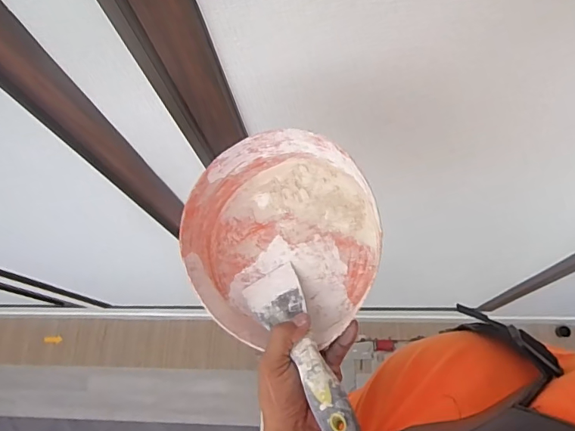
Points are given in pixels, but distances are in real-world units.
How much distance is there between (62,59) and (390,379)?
1.710ft

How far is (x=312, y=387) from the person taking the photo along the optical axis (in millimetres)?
378

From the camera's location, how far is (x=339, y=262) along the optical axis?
472 mm

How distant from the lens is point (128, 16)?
1.546 feet

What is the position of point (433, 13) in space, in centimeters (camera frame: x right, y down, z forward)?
(14.9, -20.6, 45.4)

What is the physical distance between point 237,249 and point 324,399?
7.66 inches

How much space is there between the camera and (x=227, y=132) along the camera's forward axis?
711 millimetres

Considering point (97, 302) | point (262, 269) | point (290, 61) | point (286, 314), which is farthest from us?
point (97, 302)

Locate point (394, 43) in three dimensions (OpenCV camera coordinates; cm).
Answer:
(12.2, -19.6, 50.6)

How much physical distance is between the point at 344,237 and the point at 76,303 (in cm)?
213.1

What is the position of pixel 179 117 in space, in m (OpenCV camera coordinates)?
(-0.157, -0.143, 0.647)

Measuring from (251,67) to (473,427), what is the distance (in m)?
0.444

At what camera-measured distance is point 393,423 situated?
0.362 meters

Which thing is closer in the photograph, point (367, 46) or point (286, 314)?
point (286, 314)

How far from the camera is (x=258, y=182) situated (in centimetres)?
50.8

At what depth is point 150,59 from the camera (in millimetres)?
532

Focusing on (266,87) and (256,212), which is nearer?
(256,212)

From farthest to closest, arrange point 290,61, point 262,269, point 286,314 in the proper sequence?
1. point 290,61
2. point 262,269
3. point 286,314

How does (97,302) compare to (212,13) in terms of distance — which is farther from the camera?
(97,302)

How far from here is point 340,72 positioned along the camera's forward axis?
562 millimetres

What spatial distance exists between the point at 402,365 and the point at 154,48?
43.9cm

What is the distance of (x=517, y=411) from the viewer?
0.277 meters

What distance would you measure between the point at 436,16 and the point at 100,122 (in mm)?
476
